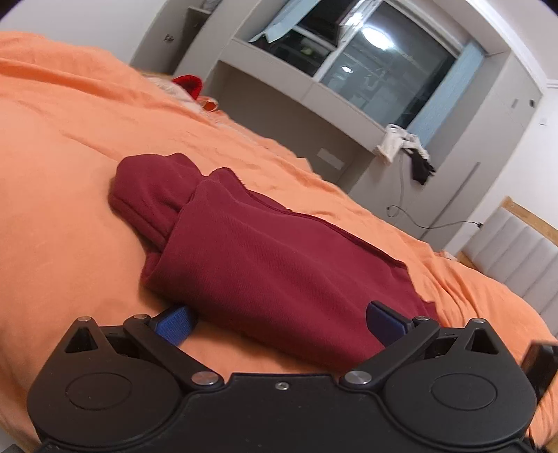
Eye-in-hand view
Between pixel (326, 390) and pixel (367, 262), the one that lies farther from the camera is pixel (367, 262).
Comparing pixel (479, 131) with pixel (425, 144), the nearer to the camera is pixel (479, 131).
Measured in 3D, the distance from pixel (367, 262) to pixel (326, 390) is 0.34 m.
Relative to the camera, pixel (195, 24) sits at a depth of 1.58 m.
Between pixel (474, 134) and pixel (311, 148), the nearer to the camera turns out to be pixel (474, 134).
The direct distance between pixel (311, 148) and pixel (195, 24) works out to 1.59 m.
